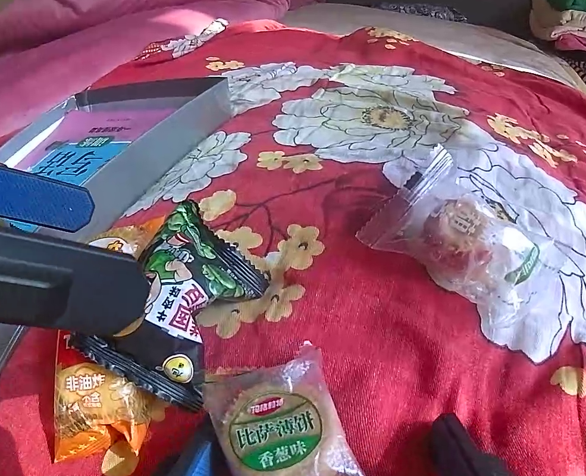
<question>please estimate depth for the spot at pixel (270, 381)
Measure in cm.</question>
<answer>9.9 centimeters.</answer>
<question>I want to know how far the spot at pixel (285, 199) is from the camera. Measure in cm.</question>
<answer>18.3 centimeters.</answer>
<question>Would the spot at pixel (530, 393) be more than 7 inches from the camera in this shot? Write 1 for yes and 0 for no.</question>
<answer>0</answer>
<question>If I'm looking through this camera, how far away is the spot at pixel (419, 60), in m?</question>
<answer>0.457 meters.</answer>
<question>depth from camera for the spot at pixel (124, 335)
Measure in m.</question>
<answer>0.106 meters.</answer>
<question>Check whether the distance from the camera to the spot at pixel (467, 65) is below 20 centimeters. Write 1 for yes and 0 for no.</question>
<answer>0</answer>
